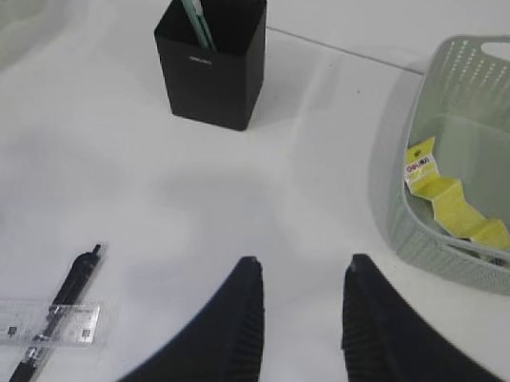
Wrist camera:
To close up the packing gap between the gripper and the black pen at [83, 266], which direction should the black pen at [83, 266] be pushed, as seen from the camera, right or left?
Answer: right
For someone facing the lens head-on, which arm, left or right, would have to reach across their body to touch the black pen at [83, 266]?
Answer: left
